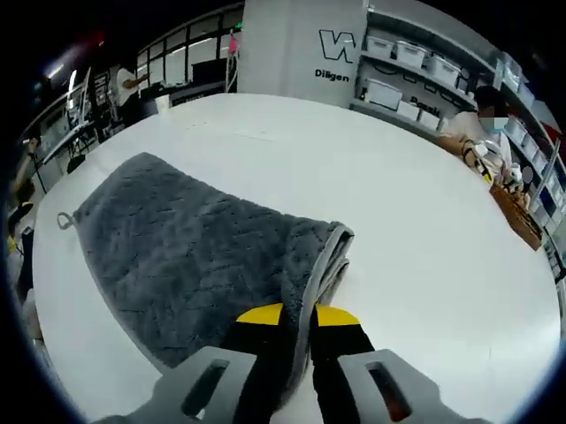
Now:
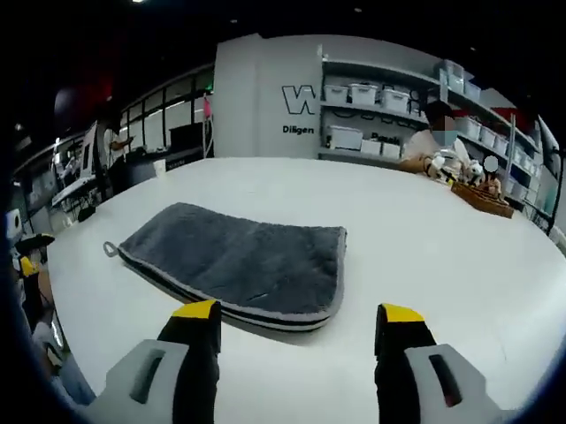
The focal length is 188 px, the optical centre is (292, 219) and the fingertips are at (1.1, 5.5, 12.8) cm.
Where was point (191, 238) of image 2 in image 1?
[132, 212]
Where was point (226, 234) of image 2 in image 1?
[172, 211]
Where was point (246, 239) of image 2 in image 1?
[196, 226]
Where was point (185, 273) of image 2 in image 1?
[108, 275]
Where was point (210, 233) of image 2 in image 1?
[155, 207]
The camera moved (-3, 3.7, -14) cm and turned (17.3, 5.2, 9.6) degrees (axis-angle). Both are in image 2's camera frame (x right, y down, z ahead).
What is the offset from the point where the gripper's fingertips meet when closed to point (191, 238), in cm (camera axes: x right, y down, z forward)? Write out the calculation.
Match in image 1: (132, 212)
Lens distortion: too large to triangulate
Estimated depth ≈ 26.7 cm
Right of the camera ≈ -16.2 cm
Down from the camera ≈ 2.9 cm
Offset = (right, down, depth) - fingertips = (-16.2, 2.9, 26.7) - (1.1, 5.5, 12.8) = (-17.3, -2.6, 13.9) cm
Between the fingers? no
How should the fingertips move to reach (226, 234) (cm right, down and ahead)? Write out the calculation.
Match in image 1: (172, 211)
Lens distortion: too large to triangulate
Estimated depth ≈ 28.4 cm
Right of the camera ≈ -10.5 cm
Down from the camera ≈ 2.3 cm
Offset = (right, down, depth) - fingertips = (-10.5, 2.3, 28.4) - (1.1, 5.5, 12.8) = (-11.6, -3.2, 15.6) cm
Between the fingers? no
